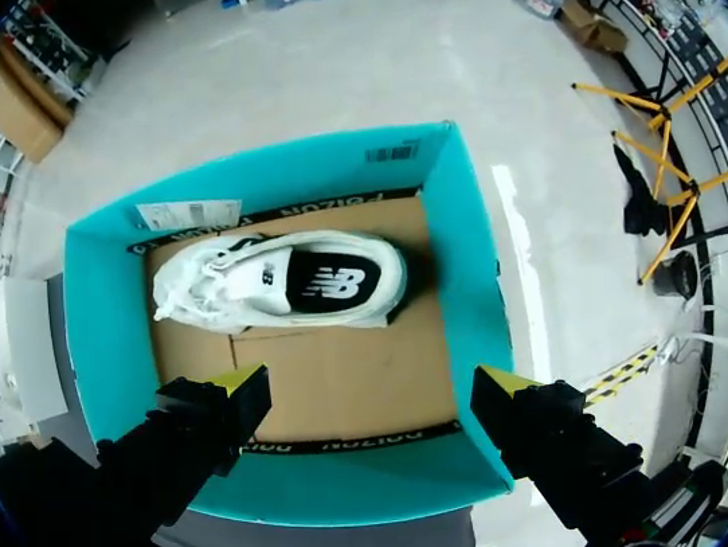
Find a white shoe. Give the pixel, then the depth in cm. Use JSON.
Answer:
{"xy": [284, 281], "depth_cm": 21.8}

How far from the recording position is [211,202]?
23.3cm

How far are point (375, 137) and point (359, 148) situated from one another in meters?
0.017

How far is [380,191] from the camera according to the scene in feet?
0.951

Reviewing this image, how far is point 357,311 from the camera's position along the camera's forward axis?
22.4 centimetres

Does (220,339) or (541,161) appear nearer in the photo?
(220,339)

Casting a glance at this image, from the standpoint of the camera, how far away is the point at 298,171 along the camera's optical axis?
0.217 meters

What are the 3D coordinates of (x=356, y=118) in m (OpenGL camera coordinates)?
(-0.039, 0.714, -1.180)

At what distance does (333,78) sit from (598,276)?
1681mm

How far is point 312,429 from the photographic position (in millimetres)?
299

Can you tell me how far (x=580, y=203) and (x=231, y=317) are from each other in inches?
61.11

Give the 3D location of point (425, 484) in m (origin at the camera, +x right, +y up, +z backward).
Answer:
(0.048, -0.174, -0.183)

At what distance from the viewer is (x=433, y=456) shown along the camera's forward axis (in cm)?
22.7

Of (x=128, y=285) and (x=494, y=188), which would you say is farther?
(x=494, y=188)

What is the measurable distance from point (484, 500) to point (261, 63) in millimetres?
1888

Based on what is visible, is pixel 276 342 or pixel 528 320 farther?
pixel 528 320

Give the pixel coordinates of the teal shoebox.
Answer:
(90, 316)

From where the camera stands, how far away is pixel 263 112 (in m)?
1.197

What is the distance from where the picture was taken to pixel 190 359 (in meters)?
0.309
